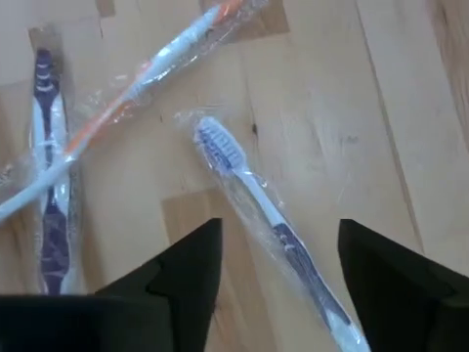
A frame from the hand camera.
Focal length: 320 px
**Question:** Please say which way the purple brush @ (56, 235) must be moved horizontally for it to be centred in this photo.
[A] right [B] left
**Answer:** [A]

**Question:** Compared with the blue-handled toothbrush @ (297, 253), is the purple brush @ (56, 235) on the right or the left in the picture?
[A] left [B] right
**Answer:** [A]

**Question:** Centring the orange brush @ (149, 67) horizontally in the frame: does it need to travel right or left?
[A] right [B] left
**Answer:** [A]

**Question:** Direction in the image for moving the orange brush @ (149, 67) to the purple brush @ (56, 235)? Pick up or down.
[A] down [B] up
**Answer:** [A]

